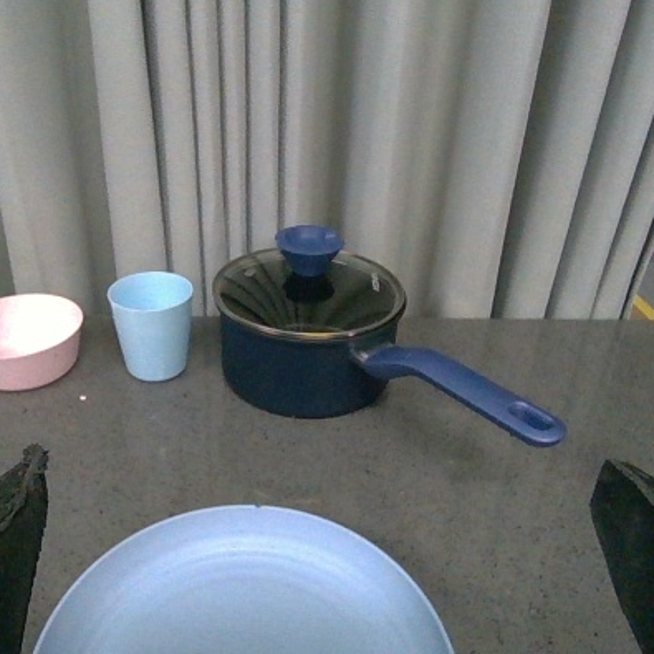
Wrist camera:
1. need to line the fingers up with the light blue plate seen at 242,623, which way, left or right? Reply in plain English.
With respect to the fingers, the light blue plate seen at 242,623 is located on the left.
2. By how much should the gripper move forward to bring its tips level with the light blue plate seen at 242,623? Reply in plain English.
Ignoring sideways offset, the light blue plate seen at 242,623 is ahead of the fingertips along the approach axis by 17.5 centimetres.
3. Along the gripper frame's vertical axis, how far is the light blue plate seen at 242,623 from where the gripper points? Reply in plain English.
The up/down offset of the light blue plate seen at 242,623 from the tool axis, in the gripper frame, is 27.6 centimetres down.
